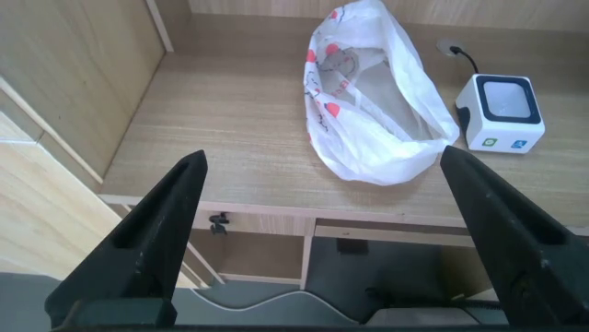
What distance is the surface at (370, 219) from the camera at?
436 millimeters.
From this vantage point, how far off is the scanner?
459 millimeters.
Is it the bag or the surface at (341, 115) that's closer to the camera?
The surface at (341, 115).
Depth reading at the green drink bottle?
There isn't a green drink bottle in this view.
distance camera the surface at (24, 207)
500 millimeters.
